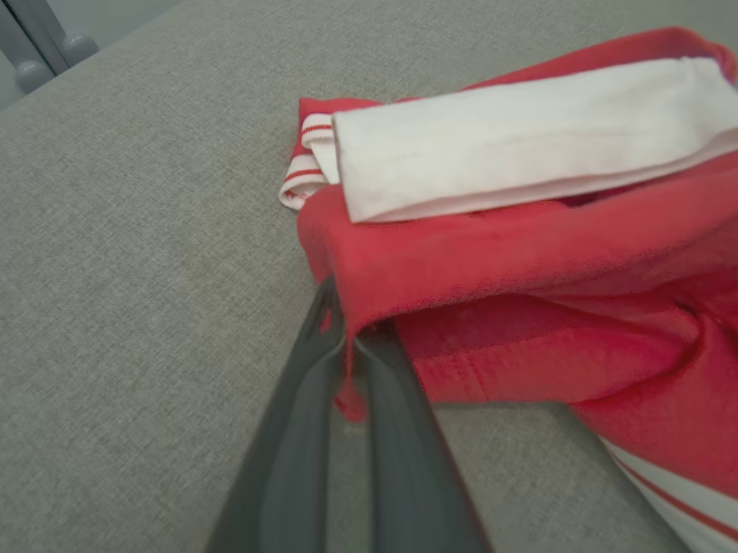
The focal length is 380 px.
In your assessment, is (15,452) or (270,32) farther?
(270,32)

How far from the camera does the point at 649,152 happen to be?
0.380 ft

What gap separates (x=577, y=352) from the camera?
4.82 inches

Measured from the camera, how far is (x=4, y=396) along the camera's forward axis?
120 millimetres

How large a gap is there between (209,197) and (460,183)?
11.4 cm

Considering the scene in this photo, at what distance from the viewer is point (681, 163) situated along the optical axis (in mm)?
116

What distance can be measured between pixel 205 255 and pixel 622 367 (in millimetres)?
154

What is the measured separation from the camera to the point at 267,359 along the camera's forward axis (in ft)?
0.447

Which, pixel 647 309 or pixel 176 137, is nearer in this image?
pixel 647 309

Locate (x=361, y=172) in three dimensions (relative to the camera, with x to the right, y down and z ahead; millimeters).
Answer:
(-2, -29, 103)

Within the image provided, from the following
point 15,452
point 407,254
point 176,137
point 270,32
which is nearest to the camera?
point 407,254

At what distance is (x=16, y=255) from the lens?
14.5 cm

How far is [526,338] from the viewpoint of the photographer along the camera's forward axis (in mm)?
121

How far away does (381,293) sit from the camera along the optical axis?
0.087m

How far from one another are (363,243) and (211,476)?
9.1 centimetres

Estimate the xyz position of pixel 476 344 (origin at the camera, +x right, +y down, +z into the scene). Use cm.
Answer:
(3.2, 2.0, 11.8)

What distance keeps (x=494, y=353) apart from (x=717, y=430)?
67 millimetres
